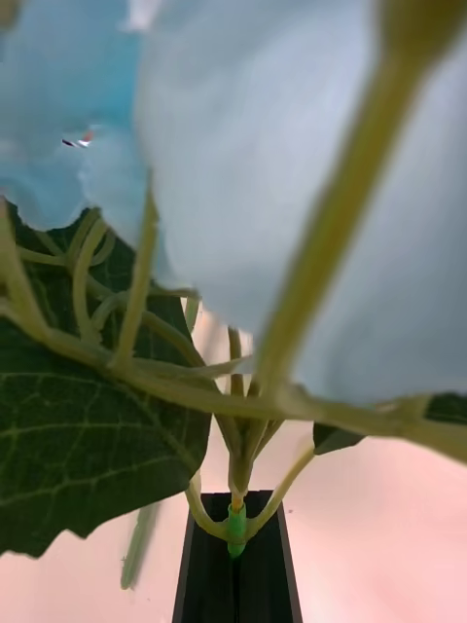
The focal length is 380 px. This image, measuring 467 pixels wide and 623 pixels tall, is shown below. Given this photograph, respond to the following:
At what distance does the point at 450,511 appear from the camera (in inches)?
5.89

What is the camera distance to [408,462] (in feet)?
0.511

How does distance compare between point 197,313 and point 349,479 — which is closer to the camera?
point 349,479

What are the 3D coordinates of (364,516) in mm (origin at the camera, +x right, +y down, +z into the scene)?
(57, 86, 160)

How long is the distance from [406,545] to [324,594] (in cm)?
4.2

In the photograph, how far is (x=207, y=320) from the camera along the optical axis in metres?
0.189

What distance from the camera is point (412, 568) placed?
15.3 centimetres

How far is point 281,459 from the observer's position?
0.565 feet

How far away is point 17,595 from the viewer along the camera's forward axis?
0.215 meters

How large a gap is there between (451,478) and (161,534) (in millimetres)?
135

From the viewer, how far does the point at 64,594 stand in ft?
0.673

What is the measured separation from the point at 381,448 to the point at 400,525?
0.103 feet

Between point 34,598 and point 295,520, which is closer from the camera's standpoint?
point 295,520

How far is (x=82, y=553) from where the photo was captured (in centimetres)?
20.3

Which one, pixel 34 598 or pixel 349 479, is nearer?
pixel 349 479

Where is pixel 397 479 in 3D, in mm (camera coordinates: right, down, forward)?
(70, 69, 157)

